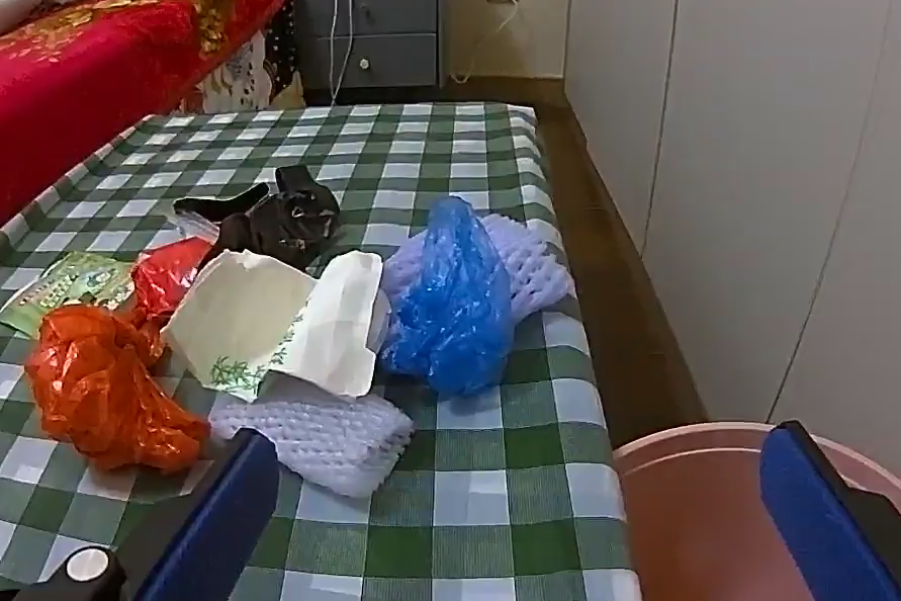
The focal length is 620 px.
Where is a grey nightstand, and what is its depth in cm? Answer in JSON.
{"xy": [396, 53], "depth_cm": 128.3}
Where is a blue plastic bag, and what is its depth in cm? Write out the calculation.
Pixel: (453, 318)
Endpoints: (431, 385), (488, 236)
Size in pixels = √((488 - 431)² + (385 - 236)²) = 160 px
Actual size ≈ 8.2 cm
Depth = focal length × actual size / size in pixels = 620 × 8.2 / 160 = 31.8 cm
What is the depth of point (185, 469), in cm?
25.5
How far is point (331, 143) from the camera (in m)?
0.604
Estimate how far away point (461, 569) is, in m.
0.228
